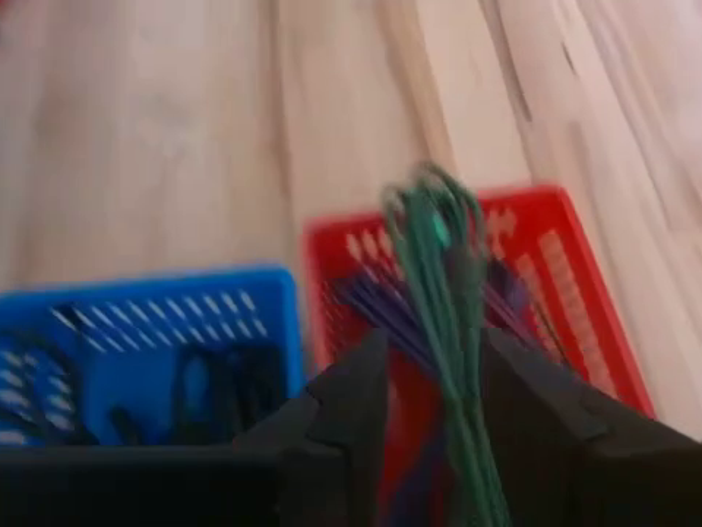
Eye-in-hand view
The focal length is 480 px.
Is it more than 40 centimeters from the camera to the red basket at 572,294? nope
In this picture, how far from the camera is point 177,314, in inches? about 7.8 inches
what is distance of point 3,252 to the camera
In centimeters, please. about 25.1 centimeters
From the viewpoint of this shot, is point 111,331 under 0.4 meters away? yep
